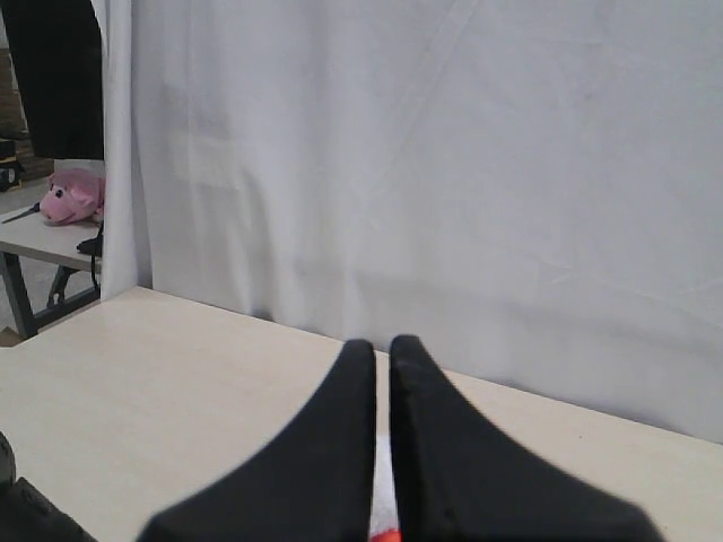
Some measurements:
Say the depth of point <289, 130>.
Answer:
roughly 79.2 cm
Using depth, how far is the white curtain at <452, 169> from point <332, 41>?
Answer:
roughly 23.0 cm
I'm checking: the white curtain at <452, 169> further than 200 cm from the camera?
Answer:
no
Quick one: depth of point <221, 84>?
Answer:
roughly 80.0 cm
